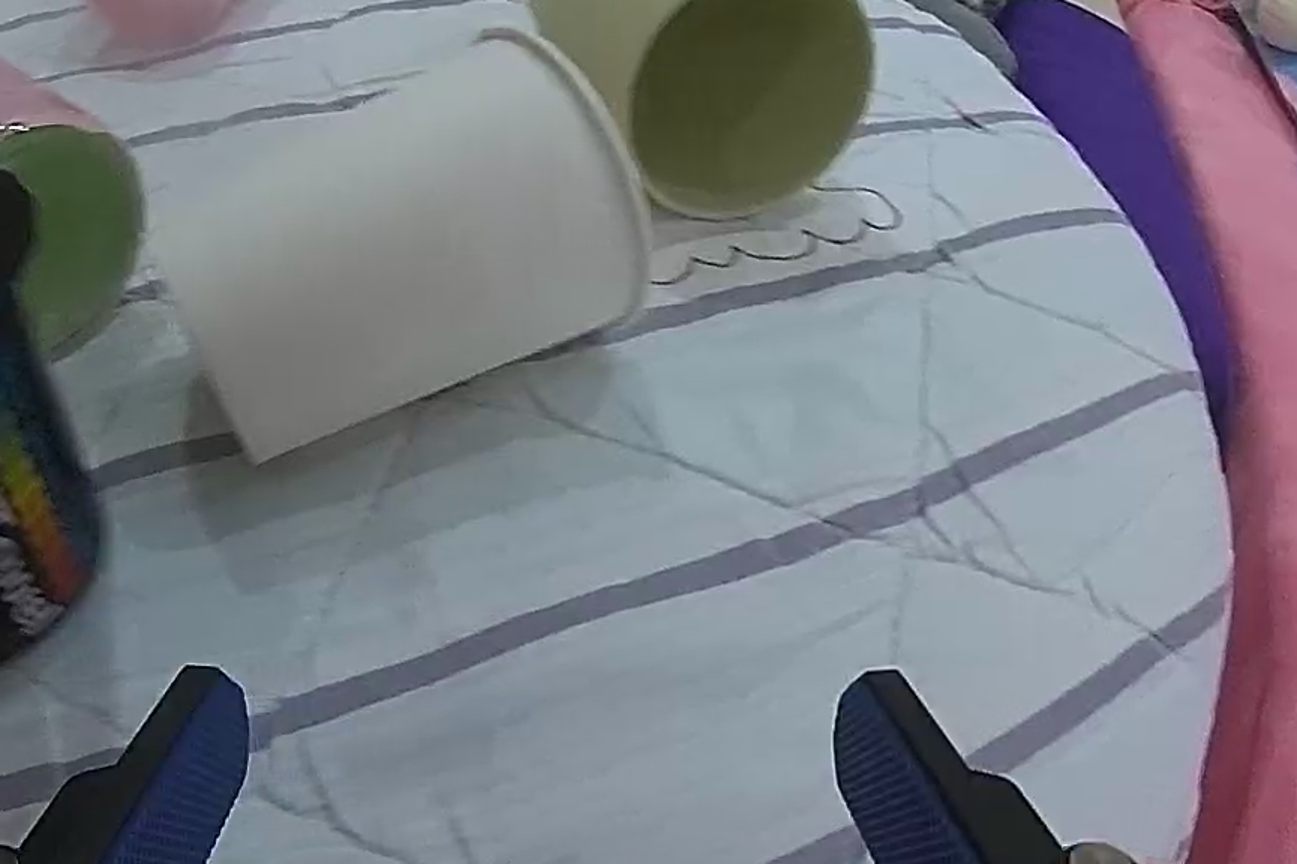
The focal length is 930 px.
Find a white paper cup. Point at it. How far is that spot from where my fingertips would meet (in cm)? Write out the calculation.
Where the fingertips would meet: at (544, 699), depth: about 12.9 cm
White paper cup: at (459, 225), depth: about 16.4 cm
Ahead = object depth - fingertip depth = 16.4 - 12.9 = 3.5 cm
Right of the fingertips: about -1.5 cm
Down from the fingertips: about -7.6 cm
Total distance = sqrt(ahead^2 + right^2 + down^2) = sqrt(3.5^2 + (-1.5)^2 + (-7.6)^2) = 8.5 cm
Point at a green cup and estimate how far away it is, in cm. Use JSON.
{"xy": [724, 56], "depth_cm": 24.9}
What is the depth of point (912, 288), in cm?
23.3
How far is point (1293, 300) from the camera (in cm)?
48.7
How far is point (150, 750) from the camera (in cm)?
9.1
